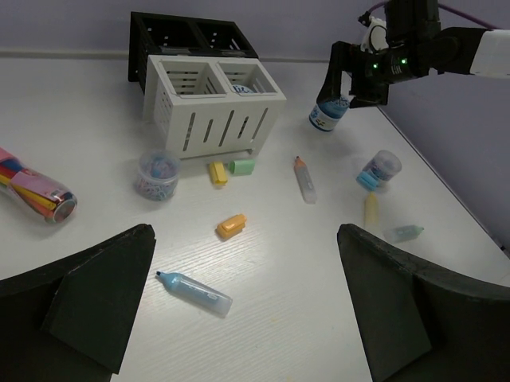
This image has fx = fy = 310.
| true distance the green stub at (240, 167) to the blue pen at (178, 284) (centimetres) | 22.6 |
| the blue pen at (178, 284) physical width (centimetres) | 2.5 |
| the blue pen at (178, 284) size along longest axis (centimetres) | 10.2 |
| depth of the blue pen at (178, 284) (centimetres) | 38.7 |
